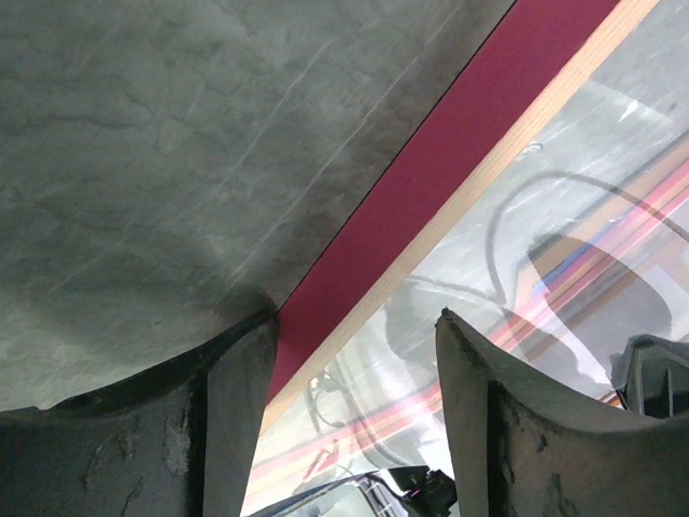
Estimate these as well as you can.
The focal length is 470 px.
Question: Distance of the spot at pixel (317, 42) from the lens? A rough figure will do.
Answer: The spot at pixel (317, 42) sits about 0.08 meters away.

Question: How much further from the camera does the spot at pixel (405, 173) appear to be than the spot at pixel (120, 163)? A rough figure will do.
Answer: By about 0.04 meters.

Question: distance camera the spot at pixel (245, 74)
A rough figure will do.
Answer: The camera is 0.08 meters from the spot at pixel (245, 74).

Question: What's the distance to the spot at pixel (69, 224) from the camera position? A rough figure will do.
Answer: The camera is 0.08 meters from the spot at pixel (69, 224).

